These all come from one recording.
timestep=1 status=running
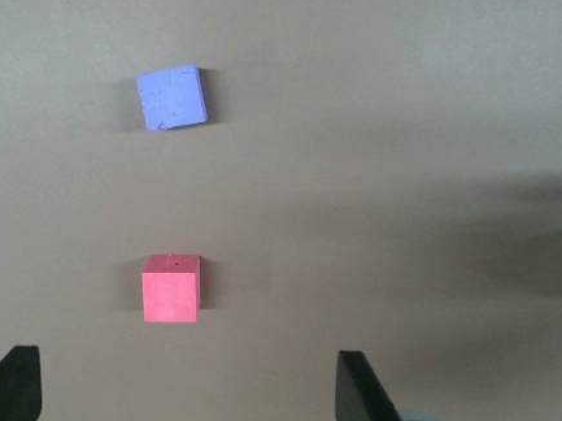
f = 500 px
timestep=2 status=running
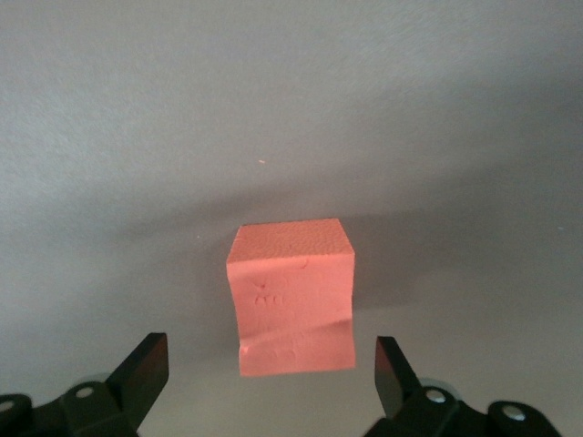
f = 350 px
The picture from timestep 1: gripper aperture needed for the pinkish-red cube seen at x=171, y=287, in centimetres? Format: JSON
{"estimate_cm": 6.5}

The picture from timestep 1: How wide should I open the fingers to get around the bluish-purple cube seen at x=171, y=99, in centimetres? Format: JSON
{"estimate_cm": 6.5}

